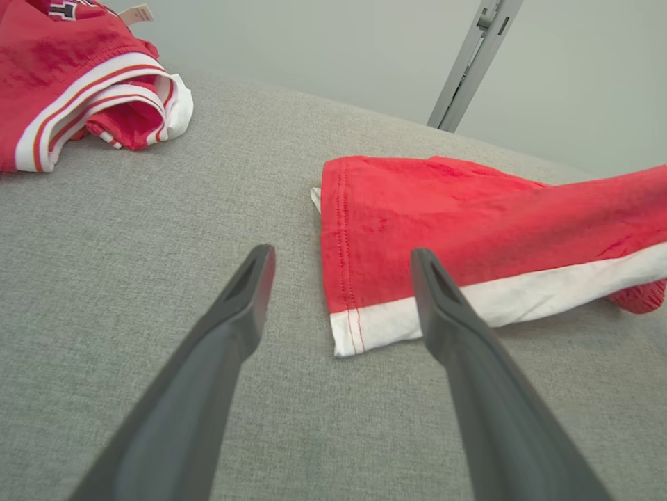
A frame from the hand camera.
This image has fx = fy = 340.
[request] Between pixel (67,386) and pixel (281,190), what's closest to the camera?
[reply] pixel (67,386)
[request] Between pixel (522,296) and pixel (659,106), what's closest to the camera?
[reply] pixel (522,296)
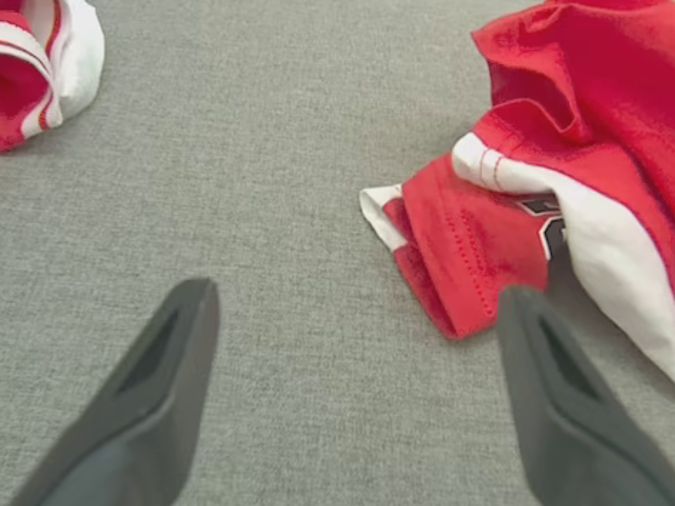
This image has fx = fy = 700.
[request] Between pixel (639,499) and pixel (372,359), what's closest to the camera?
[reply] pixel (639,499)
[request] Between pixel (511,29) and pixel (568,199), what's closest to the camera?
[reply] pixel (568,199)
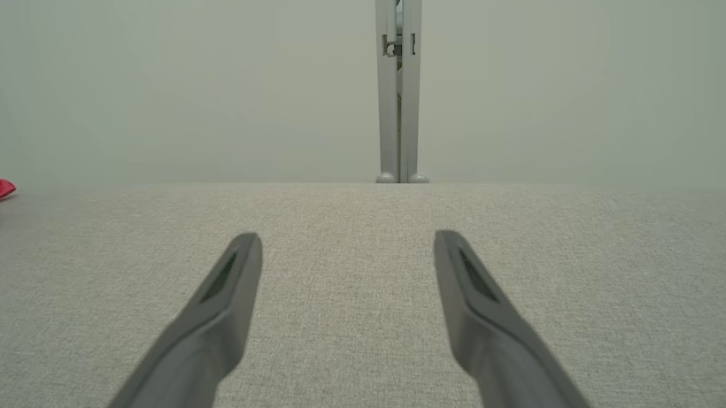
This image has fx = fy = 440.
[request] Between pixel (199,348) and pixel (235,7), what's closest to the camera?
[reply] pixel (199,348)
[request] Between pixel (460,147) and pixel (488,246), what's closest to the camera?
[reply] pixel (488,246)
